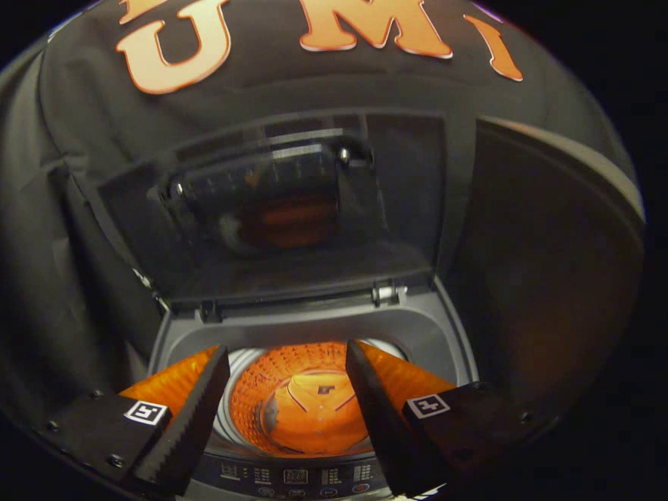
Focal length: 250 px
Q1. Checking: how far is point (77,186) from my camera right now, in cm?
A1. About 40.2 cm

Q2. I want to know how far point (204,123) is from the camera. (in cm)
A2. About 44.5 cm

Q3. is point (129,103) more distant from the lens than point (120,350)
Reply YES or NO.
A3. NO

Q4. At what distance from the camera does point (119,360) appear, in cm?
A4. About 56.3 cm

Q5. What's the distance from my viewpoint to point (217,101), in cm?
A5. About 41.2 cm

